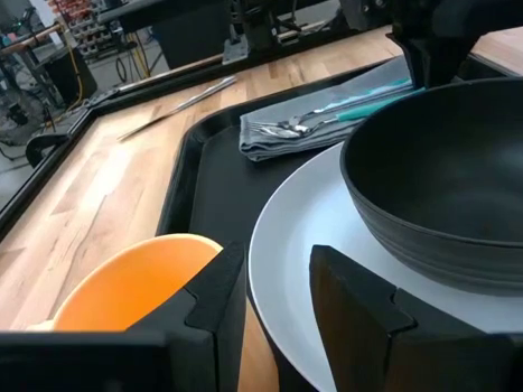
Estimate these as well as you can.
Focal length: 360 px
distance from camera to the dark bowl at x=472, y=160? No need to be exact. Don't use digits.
Twenty-five centimetres

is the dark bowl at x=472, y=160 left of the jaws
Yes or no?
No

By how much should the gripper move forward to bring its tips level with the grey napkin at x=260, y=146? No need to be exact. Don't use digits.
Twenty-nine centimetres

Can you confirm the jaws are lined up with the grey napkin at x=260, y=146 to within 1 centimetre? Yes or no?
No

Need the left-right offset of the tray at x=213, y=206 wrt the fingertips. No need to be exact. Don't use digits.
Left by four centimetres

